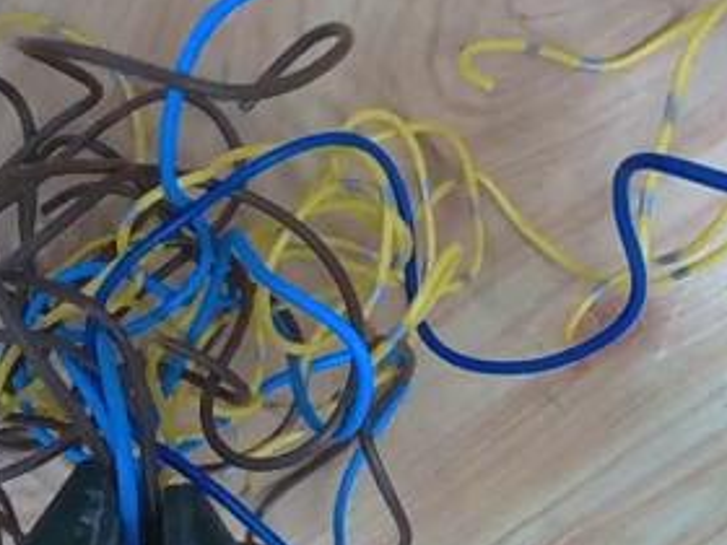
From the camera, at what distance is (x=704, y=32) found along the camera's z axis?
0.603 feet

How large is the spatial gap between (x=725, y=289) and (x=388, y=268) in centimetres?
5.4

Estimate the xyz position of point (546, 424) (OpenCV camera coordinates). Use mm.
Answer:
(31, 27, 203)

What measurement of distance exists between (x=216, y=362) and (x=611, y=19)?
0.266 feet

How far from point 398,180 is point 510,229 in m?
0.02

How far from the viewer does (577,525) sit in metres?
0.21

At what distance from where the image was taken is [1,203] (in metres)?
0.18

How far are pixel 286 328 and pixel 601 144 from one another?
0.191 ft

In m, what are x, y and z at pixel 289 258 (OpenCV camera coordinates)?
(-0.013, -0.002, 0.191)

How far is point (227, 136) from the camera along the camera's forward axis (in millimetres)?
184

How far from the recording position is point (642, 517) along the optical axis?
0.21m

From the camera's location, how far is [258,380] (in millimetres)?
194

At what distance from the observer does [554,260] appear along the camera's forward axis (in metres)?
0.19

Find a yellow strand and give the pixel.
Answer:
(678,84)

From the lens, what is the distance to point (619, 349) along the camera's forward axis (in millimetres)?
199
